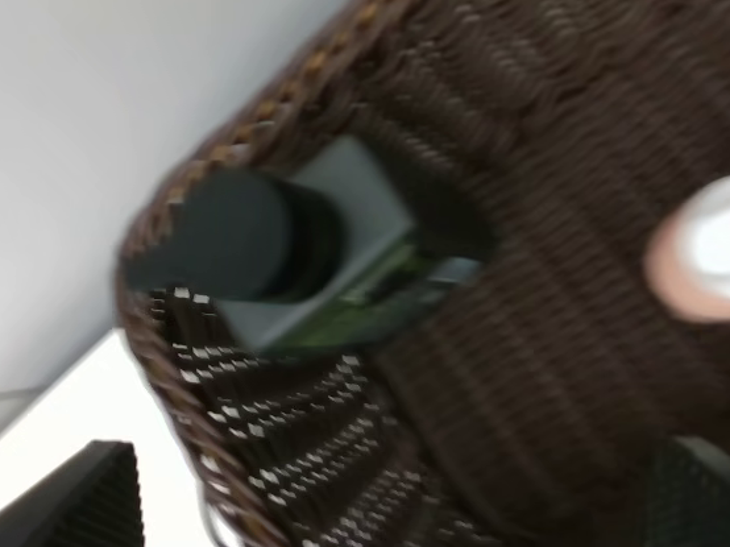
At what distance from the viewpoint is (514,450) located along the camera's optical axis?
0.299m

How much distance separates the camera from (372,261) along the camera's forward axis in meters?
0.209

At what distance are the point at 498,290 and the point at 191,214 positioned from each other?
147mm

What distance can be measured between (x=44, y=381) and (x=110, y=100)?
19.7 centimetres

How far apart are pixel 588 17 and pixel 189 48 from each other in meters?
0.136

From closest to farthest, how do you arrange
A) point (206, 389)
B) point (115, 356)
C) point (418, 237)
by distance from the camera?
point (418, 237)
point (206, 389)
point (115, 356)

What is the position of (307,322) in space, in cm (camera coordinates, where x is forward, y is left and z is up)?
(21.8, 1.6, -1.3)

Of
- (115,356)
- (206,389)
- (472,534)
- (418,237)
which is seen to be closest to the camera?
(418,237)

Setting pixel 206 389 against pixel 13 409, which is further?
pixel 13 409

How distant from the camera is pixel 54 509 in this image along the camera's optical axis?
92 mm

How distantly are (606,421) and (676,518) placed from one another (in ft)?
0.609

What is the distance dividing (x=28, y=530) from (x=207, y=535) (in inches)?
11.59

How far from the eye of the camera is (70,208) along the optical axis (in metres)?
0.316

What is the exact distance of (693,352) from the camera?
27.6 cm

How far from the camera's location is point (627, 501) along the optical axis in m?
0.276

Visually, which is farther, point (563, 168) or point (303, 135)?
point (563, 168)

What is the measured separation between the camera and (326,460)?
275 mm

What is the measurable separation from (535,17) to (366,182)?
91 millimetres

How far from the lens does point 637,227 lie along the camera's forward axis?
11.14 inches

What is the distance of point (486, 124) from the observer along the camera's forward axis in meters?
0.284

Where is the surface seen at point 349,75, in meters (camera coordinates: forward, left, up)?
(0.235, 0.004, 0.058)

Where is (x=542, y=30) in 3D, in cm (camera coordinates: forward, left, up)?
(26.1, -5.7, 7.9)
